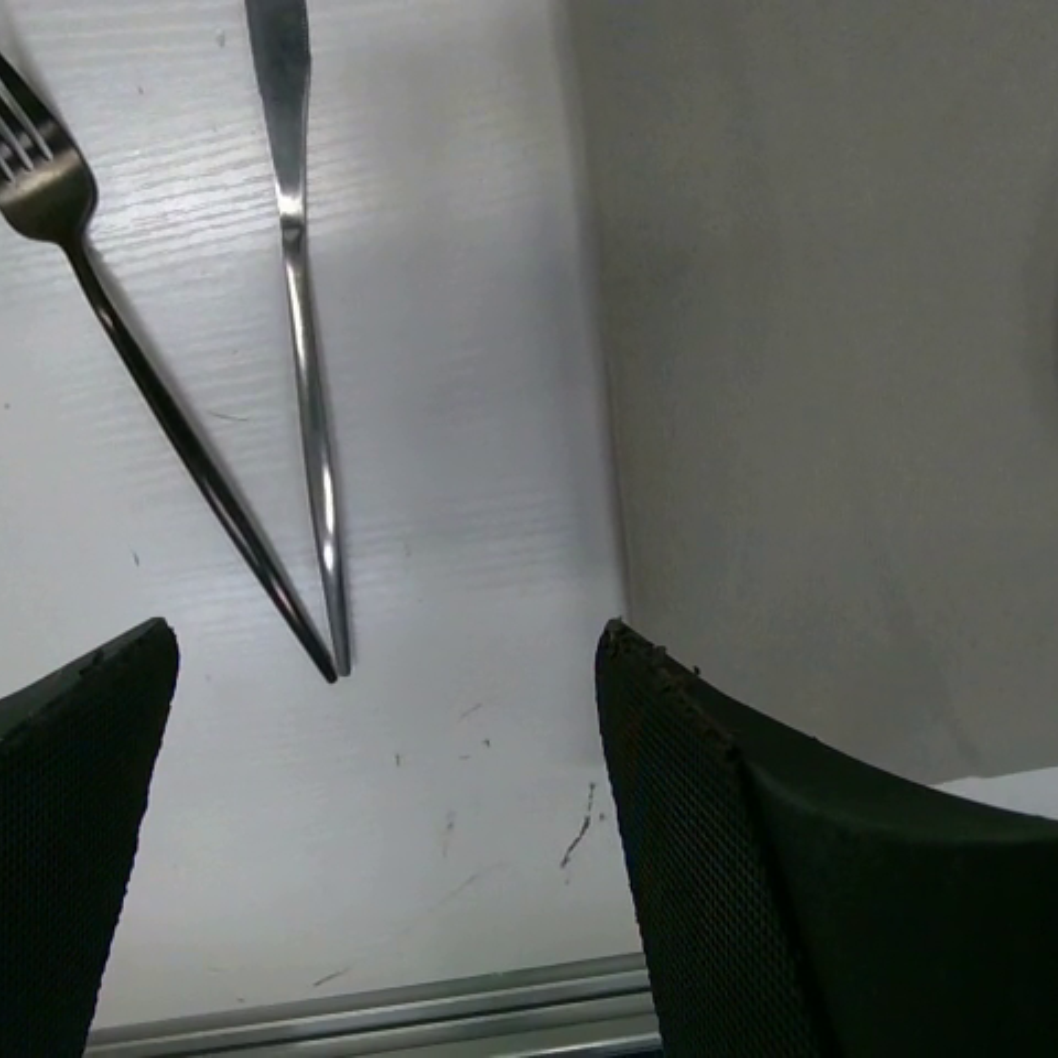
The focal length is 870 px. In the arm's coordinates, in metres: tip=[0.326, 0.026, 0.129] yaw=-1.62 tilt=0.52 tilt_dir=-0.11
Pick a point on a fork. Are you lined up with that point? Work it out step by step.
Fork: at (14, 144)
Spot straight below the gripper: (384, 452)
Error right in the picture ≈ -0.095 m
Error up in the picture ≈ 0.084 m
Picture right, in the arm's axes = (cos(yaw), sin(yaw)) = (cos(-1.62), sin(-1.62)) = (-0.049, -0.999)
Picture up, in the arm's axes = (-sin(yaw), cos(yaw)) = (0.999, -0.049)
Move = error right × picture right + error up × picture up = -0.095 × (-0.049, -0.999) + 0.084 × (0.999, -0.049) = (0.089, 0.091) m
New position = tip + move = (0.326, 0.026) + (0.089, 0.091) = (0.415, 0.117) m
Length of the move = √(0.089² + 0.091²) = 0.127 m
Lined up (within 0.02 m)? 0.127 ≥ 0.02, so no
